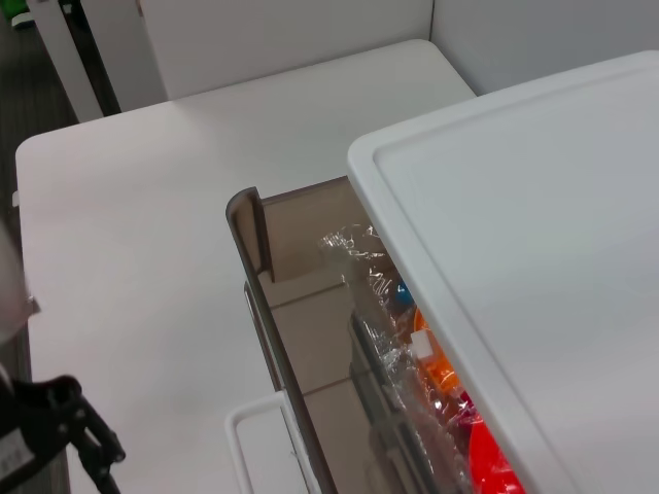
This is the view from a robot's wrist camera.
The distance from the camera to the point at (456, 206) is 33 cm.
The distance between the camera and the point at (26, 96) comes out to 193 cm.
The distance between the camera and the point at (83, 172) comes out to 75 cm.
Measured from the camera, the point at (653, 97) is 38 cm away.
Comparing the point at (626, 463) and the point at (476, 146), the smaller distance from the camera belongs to the point at (626, 463).
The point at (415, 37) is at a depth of 89 cm.
